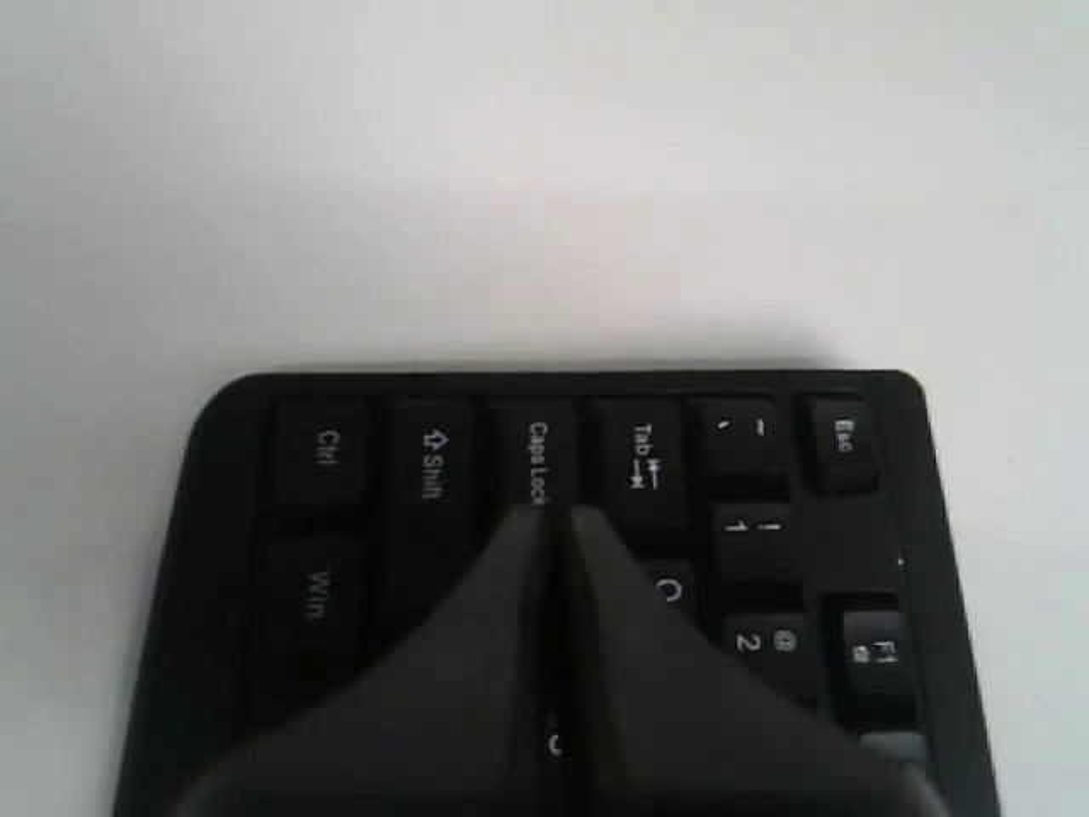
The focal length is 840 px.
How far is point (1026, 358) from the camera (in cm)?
19.0
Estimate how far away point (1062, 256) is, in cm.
20.1
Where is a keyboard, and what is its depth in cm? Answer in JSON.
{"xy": [773, 497], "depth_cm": 15.2}
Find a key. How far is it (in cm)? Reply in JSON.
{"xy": [319, 441], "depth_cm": 14.8}
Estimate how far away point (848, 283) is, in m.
0.19
